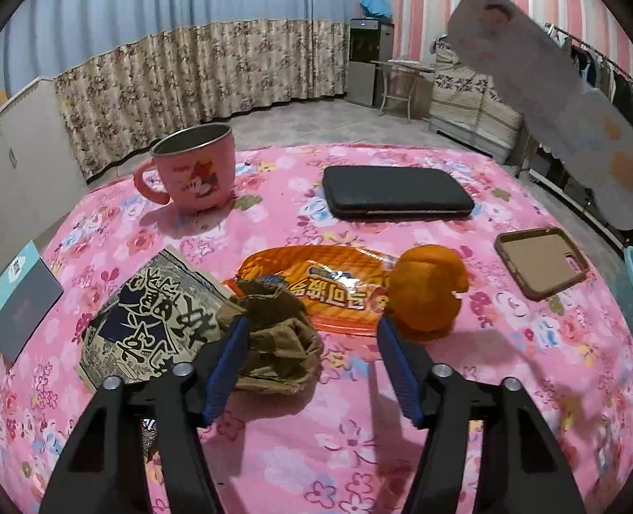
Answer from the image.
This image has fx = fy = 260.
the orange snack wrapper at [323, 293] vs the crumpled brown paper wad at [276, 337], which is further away The orange snack wrapper.
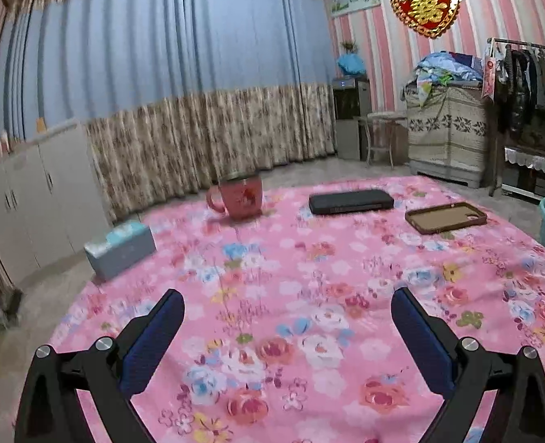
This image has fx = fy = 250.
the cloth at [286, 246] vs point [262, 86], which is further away Point [262, 86].
